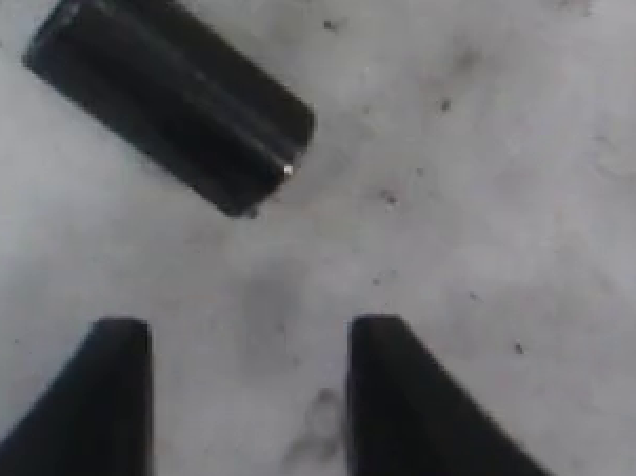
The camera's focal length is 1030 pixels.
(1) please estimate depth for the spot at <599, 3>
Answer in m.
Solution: Close to 0.133 m.
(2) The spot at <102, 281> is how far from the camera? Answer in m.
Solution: I'd estimate 0.147 m.
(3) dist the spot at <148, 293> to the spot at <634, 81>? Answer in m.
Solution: It comes to 0.073 m.
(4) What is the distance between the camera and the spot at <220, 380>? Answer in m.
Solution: That's 0.157 m.
